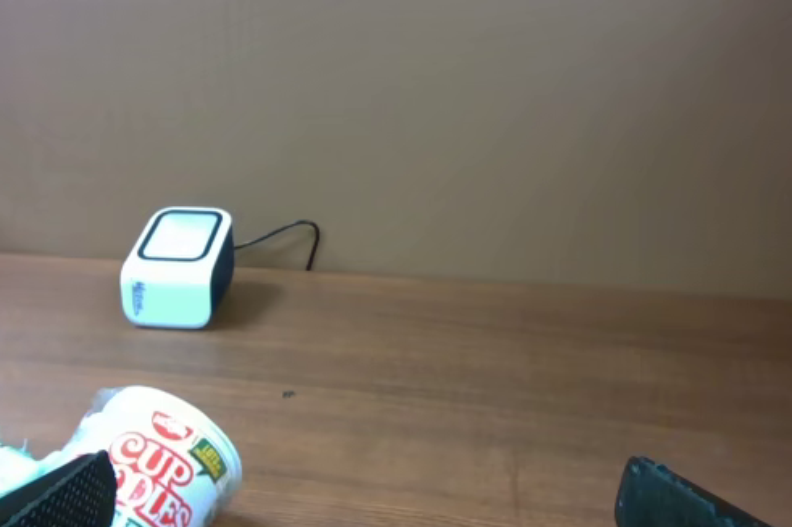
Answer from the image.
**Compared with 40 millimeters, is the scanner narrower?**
nope

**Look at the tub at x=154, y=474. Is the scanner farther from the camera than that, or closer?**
farther

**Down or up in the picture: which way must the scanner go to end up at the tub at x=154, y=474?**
down

